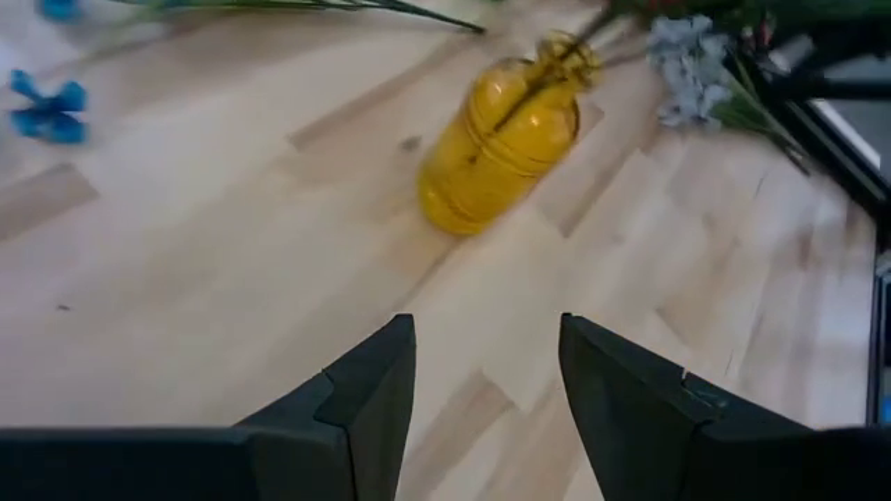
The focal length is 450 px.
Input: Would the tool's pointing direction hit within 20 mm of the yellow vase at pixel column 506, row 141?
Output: No.
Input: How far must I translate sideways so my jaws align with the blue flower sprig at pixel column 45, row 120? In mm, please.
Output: Maybe 206 mm to the left.
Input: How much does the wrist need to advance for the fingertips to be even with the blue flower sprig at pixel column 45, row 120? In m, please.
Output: It's 0.128 m.
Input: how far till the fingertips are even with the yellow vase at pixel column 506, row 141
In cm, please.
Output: Around 13.7 cm to go.
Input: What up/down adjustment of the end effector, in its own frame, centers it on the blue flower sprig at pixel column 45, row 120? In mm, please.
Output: Move 43 mm up.
